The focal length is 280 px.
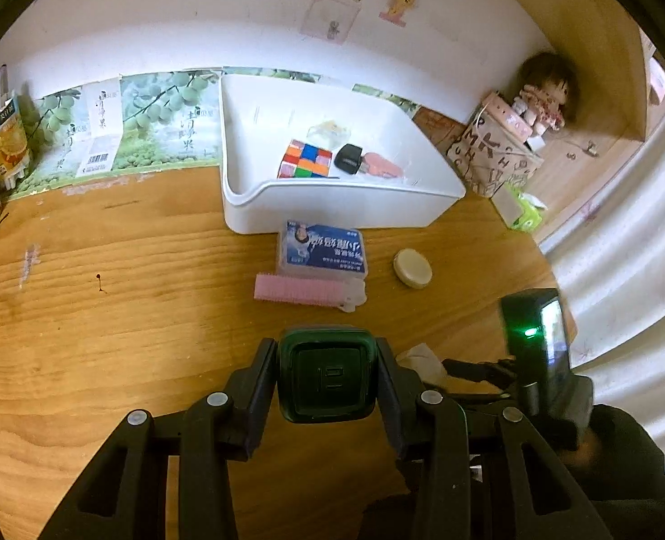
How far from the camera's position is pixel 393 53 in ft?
1.140

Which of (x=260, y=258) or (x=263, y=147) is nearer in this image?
(x=260, y=258)

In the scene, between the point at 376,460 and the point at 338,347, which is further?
the point at 376,460

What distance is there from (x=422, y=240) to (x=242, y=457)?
0.376m

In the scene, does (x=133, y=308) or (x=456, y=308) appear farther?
(x=456, y=308)

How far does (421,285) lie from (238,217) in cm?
22.0

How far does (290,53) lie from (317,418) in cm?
43.0

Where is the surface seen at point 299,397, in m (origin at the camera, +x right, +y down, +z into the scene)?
(-0.011, 0.045, 0.091)

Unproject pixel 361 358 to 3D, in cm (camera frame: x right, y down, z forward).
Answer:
(1.1, 3.2, 9.7)

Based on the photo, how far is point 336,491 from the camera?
18.2 centimetres

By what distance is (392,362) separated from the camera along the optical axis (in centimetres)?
9.4

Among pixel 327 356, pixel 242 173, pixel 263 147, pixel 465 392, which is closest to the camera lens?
pixel 327 356

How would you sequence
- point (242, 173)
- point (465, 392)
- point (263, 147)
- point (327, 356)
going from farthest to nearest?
point (263, 147) > point (242, 173) > point (465, 392) > point (327, 356)

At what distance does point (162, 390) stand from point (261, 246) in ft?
0.572

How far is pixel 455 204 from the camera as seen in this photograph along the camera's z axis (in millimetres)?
492

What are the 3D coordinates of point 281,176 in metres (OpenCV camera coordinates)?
(-0.055, -0.103, 0.287)

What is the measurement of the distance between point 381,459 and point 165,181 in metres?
0.385

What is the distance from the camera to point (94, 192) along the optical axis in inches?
9.28

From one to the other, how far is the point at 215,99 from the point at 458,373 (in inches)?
18.96

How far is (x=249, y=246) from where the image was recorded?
28.0 centimetres

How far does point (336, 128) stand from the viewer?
44.4 cm

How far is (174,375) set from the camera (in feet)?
0.619

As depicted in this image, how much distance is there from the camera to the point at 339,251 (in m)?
0.274
